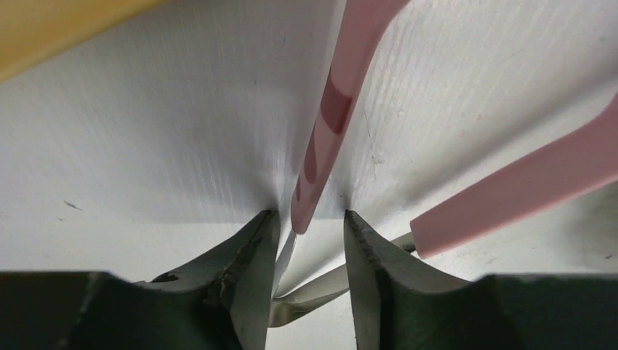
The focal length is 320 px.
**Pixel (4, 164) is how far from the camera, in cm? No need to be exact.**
I'd estimate 12 cm.

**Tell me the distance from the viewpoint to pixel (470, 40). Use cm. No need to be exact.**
I'd say 10 cm.

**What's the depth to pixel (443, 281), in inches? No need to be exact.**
It's roughly 3 in from the lens.

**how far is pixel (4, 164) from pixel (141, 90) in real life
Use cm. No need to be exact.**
Just about 7 cm.

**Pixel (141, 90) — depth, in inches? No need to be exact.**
Roughly 4 in from the viewpoint.

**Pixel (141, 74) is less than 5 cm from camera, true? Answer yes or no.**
no

